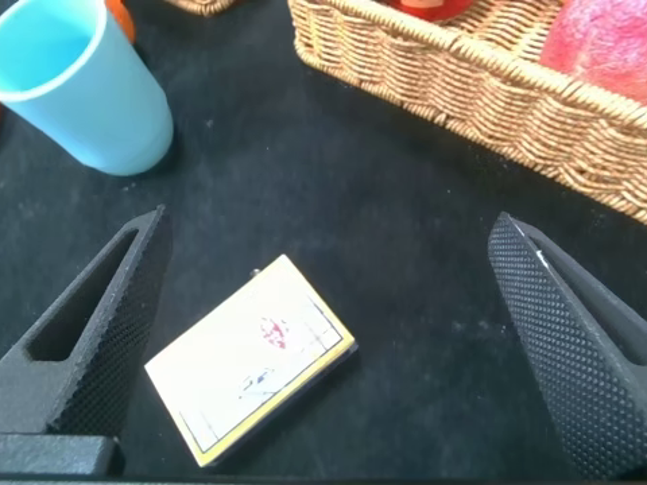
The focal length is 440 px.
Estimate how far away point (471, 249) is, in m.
0.236
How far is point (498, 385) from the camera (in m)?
0.208
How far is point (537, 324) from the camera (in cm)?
10.1
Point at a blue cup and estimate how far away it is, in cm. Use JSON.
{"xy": [68, 76], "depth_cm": 22.0}
